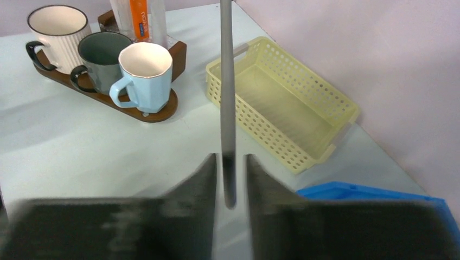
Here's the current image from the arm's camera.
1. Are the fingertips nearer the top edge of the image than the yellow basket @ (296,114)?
no
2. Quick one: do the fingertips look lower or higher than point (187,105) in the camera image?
lower
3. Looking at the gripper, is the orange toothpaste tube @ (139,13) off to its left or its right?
left
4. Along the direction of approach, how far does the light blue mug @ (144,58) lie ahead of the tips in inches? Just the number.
10.8
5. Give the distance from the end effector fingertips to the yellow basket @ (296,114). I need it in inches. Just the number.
17.7
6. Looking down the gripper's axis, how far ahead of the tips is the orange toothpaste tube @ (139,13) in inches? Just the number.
15.4
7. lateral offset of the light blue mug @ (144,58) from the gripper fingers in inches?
left 6.0
